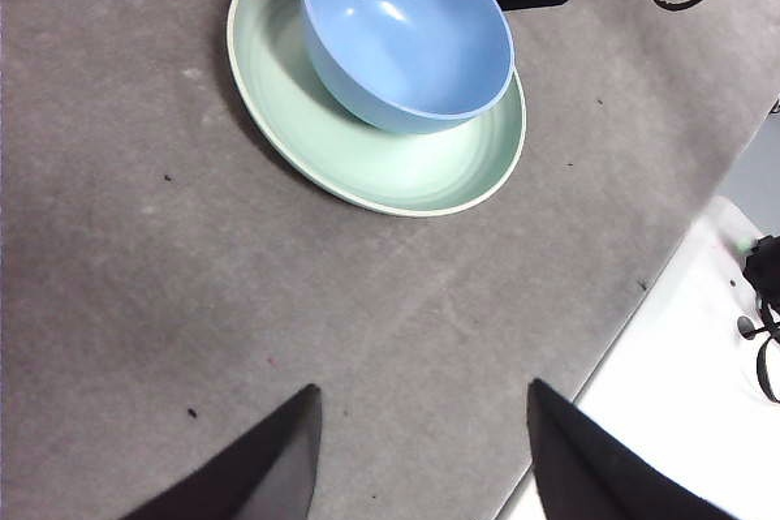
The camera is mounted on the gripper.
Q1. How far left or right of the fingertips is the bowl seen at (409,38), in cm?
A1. 1.3 cm left, more or less.

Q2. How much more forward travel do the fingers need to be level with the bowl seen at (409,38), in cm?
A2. About 33.5 cm, forward only.

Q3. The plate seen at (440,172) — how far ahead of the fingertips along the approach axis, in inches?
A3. About 11.2 in.

